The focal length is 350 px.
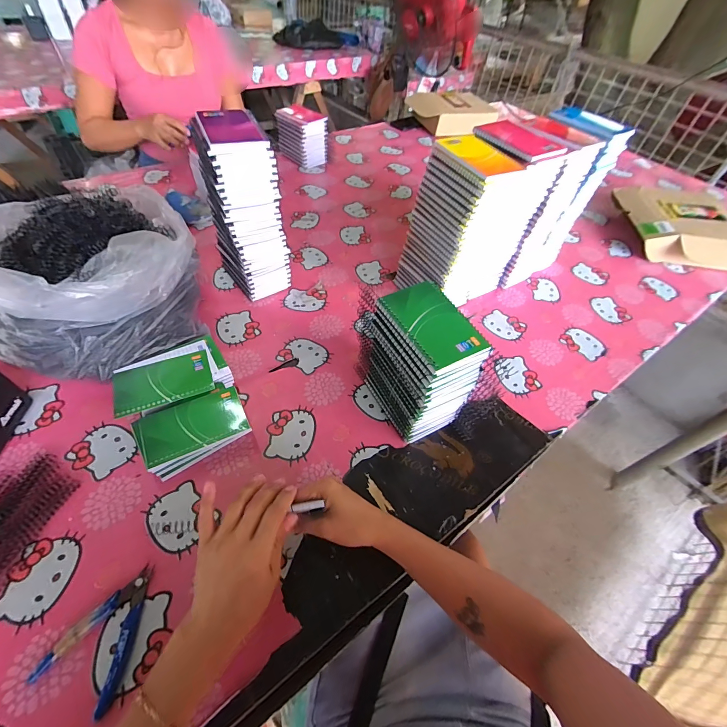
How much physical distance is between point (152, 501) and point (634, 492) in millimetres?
1955

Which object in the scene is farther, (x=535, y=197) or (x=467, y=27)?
(x=467, y=27)

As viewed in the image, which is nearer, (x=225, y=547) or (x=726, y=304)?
(x=225, y=547)

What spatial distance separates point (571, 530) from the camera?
144.6cm

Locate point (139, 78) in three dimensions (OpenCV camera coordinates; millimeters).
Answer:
(-647, -822, 1004)

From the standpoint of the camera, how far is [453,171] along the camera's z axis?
0.525m

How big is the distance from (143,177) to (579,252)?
1225mm

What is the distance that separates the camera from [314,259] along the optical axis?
2.648 ft

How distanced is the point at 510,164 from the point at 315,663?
70.2 cm

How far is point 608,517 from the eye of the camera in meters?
1.516

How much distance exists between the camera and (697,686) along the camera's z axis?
2.898 ft

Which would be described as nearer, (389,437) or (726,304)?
(389,437)

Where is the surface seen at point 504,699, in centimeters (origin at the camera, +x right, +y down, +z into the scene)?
(19.5, 46.5, 48.2)

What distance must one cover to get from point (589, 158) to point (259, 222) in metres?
0.578

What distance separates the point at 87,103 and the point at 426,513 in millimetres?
1392

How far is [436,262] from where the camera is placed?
0.631 meters

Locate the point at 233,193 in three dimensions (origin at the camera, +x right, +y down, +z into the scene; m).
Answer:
(-0.198, -0.260, 0.533)

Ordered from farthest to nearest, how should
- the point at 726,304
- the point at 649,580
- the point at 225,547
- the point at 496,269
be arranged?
the point at 726,304 → the point at 649,580 → the point at 496,269 → the point at 225,547

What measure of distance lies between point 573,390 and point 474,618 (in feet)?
1.414

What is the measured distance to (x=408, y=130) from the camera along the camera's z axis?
1348mm

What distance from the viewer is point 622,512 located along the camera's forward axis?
1.544 metres

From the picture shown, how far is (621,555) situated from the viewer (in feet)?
4.657

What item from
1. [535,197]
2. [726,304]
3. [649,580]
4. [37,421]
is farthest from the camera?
[726,304]
